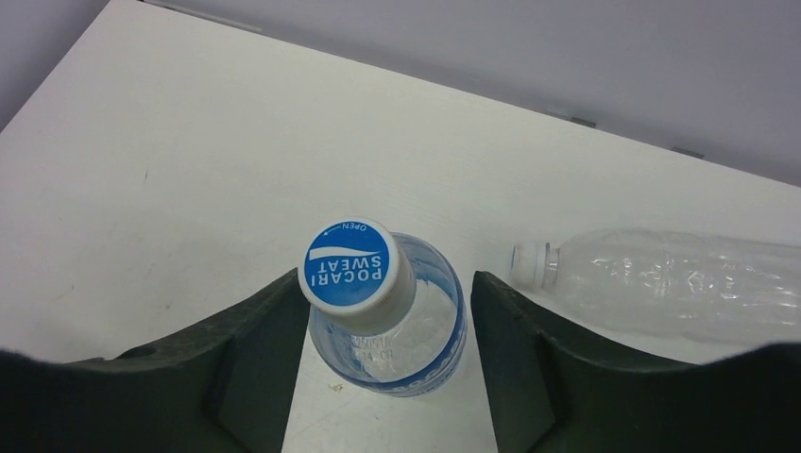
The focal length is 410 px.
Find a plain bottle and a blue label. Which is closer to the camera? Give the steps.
Plain bottle: pixel (693, 287), depth ≈ 29.3 cm
Blue label: pixel (349, 252), depth ≈ 11.3 cm
Comparison: 11.3 < 29.3
Answer: blue label
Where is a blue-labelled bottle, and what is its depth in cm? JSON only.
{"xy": [379, 280], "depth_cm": 10.8}
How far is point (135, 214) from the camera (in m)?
0.374
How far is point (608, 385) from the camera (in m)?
0.055
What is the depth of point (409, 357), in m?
0.139
